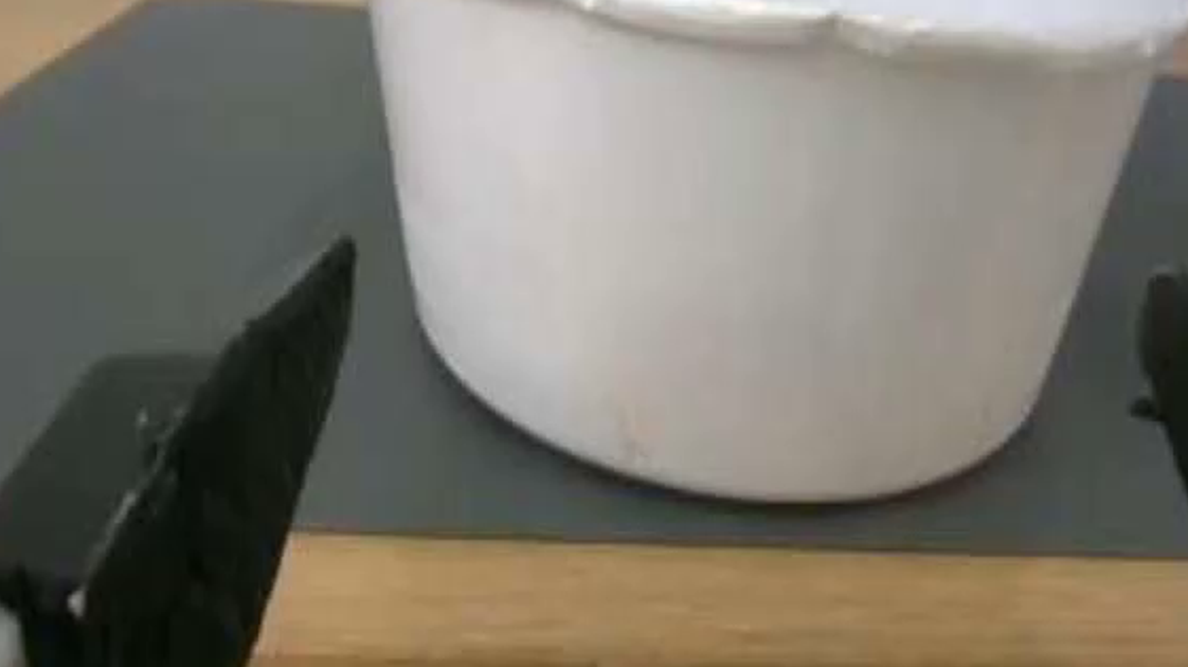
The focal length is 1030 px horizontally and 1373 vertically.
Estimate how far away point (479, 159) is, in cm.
22.5
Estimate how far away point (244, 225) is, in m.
0.342
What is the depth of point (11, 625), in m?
0.074
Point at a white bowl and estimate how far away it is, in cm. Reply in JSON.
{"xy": [761, 176], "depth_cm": 20.2}
